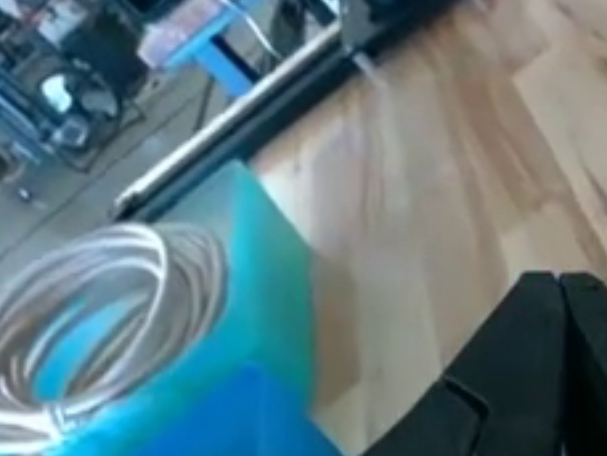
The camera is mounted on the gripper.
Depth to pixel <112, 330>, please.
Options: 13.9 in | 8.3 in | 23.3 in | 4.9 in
23.3 in
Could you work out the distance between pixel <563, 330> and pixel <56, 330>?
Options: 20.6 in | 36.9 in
20.6 in
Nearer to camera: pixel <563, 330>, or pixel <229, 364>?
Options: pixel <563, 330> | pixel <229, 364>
pixel <563, 330>
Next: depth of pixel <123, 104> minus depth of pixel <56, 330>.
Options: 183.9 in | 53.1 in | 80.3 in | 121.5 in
183.9 in
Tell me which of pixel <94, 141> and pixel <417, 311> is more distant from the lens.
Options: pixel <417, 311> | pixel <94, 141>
pixel <94, 141>
